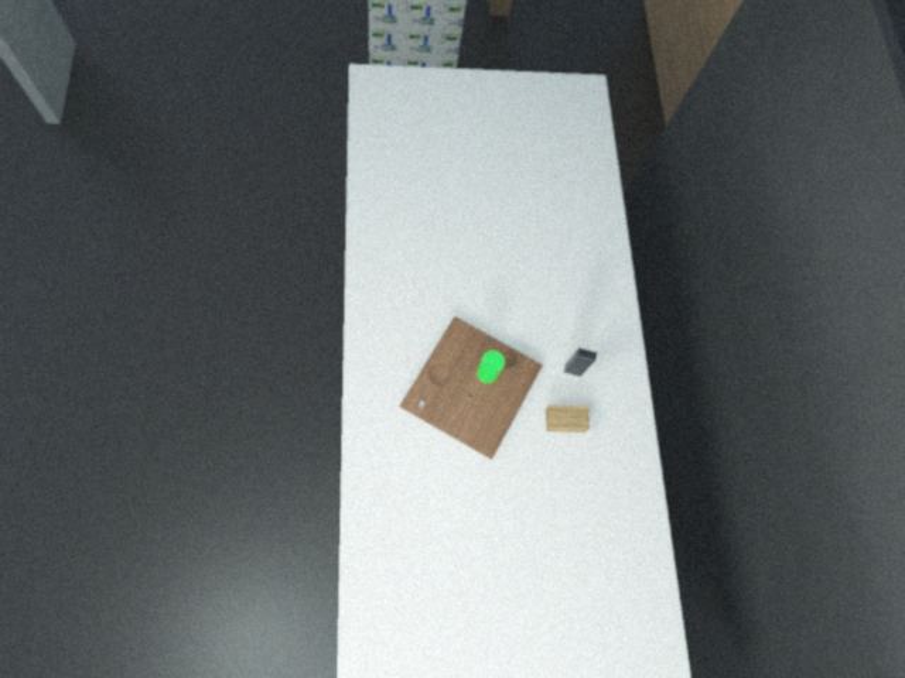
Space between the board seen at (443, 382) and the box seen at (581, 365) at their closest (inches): 1.4
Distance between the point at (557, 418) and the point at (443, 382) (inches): 7.8
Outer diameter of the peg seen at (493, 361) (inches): 1.4
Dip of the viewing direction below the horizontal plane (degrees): 69
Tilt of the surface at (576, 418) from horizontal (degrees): 0
